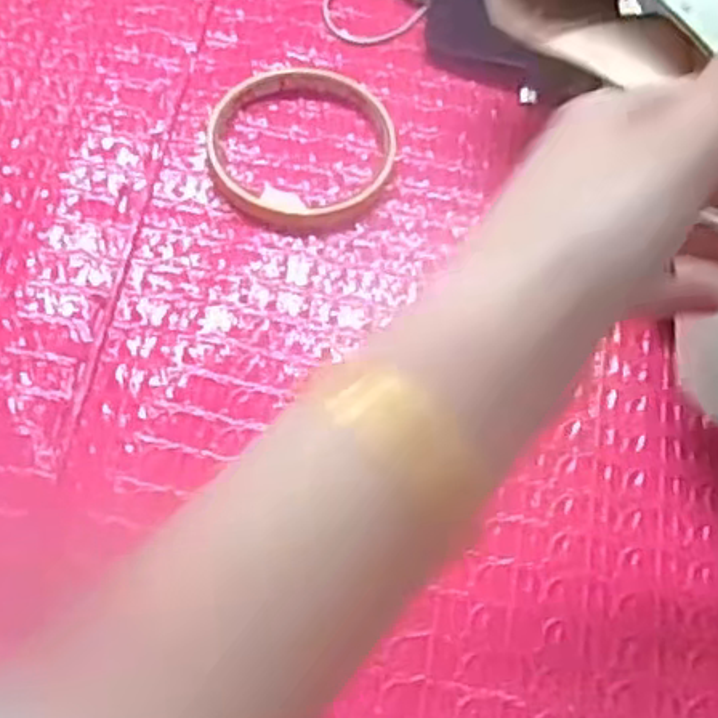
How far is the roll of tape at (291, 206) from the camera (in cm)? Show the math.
Edges: (205, 151), (398, 151)
Real span ≈ 8.7 cm
Span in pixels = 398 - 205 = 193 px
Focal length ≈ 1000 px
Distance = focal length · real span / span in pixels = 1000 · 8.7 / 193 = 45.1 cm
